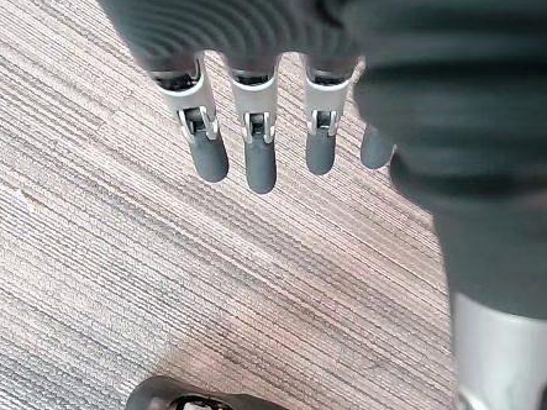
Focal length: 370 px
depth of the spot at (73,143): 41.2 centimetres.
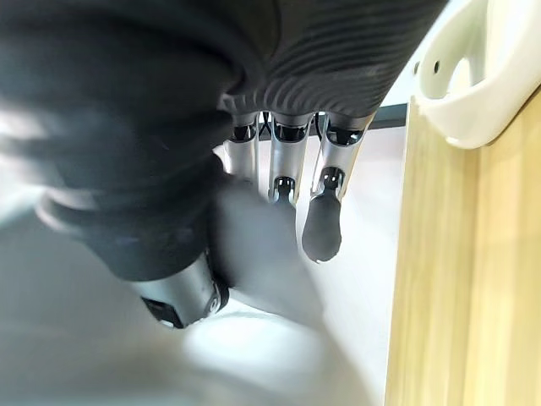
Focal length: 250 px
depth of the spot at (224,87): 4.9 centimetres.
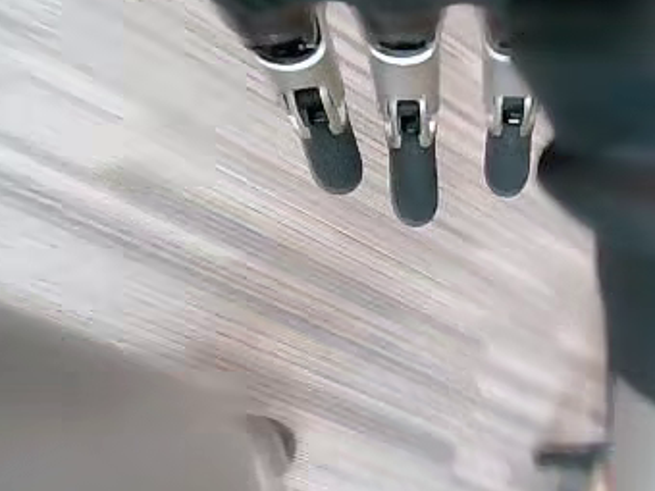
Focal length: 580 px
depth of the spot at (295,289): 63.9 centimetres.
